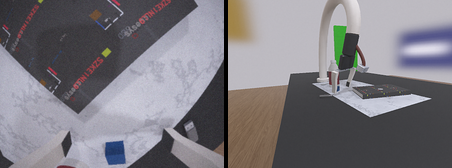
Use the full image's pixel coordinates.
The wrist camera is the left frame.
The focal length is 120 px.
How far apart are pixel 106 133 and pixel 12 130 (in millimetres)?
160

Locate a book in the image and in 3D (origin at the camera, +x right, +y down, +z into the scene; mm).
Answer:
(80, 25), at (-20, -39, 68)

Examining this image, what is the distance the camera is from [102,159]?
0.477ft

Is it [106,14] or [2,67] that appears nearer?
[106,14]

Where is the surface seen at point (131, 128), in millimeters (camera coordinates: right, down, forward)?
(22, 48, 120)

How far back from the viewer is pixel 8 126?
128 mm

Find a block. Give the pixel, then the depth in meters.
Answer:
(115, 152), 0.112 meters

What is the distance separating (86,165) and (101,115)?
10.9 centimetres

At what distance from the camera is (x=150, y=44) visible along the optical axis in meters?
0.072

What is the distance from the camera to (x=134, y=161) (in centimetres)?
14.7

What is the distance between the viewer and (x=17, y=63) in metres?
0.092

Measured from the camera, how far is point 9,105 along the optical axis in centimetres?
11.1

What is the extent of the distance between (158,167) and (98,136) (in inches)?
5.46

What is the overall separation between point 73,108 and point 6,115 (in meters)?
0.130

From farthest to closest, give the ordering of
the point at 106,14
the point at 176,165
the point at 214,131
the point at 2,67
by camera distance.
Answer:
the point at 176,165, the point at 214,131, the point at 2,67, the point at 106,14

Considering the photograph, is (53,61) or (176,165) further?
(176,165)

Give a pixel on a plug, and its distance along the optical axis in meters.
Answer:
[191, 131], 0.113 meters

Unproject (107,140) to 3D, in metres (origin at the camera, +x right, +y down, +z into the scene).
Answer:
(-0.006, 0.069, 0.128)

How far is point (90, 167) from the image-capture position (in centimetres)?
15.7

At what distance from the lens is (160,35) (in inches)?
2.73
